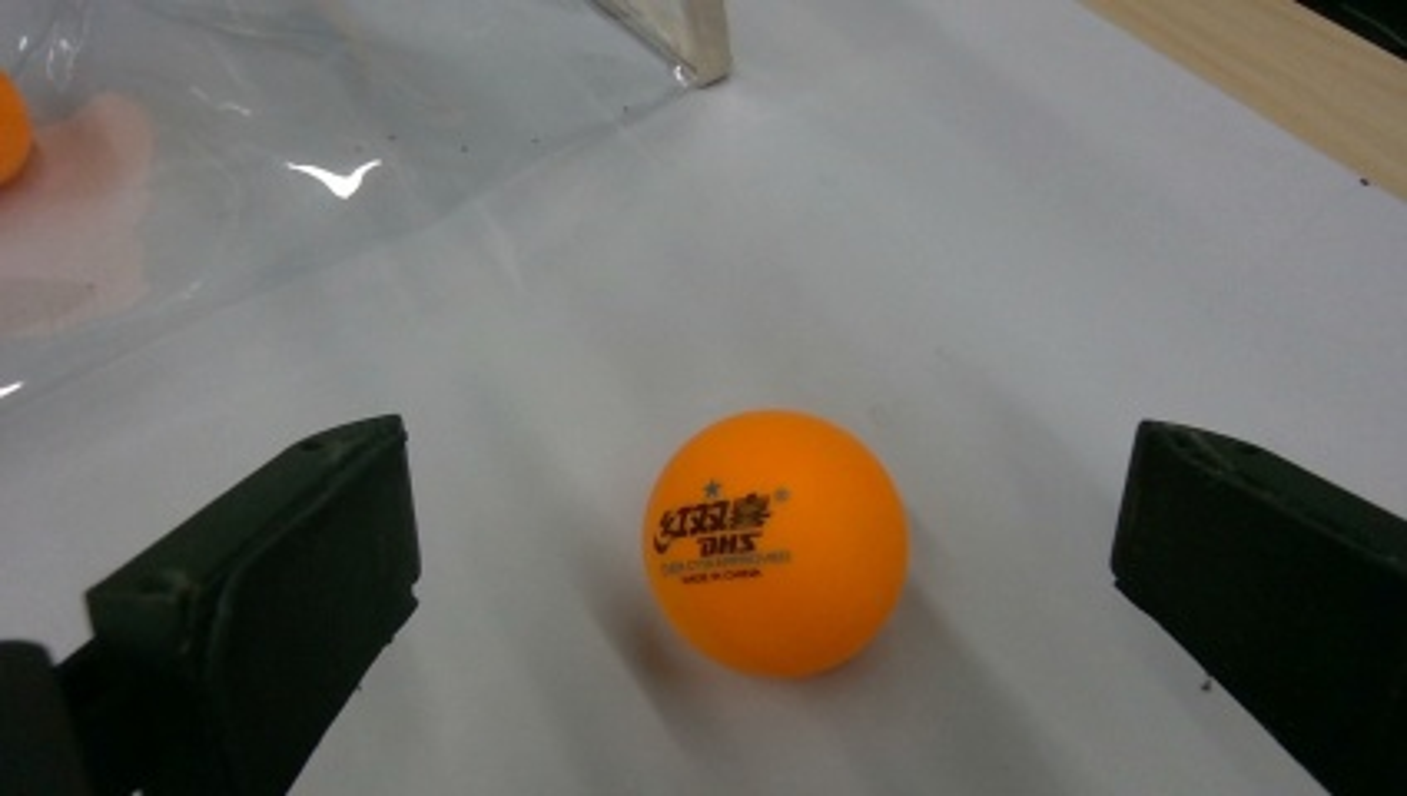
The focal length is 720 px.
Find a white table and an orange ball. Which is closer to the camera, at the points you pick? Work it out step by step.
White table: at (1060, 250), depth ~ 16.4 cm
Orange ball: at (778, 542), depth ~ 9.2 cm
Compare the depths: 9.2 < 16.4
Answer: orange ball
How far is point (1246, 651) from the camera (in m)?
0.08
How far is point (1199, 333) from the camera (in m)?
0.15
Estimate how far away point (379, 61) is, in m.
0.19
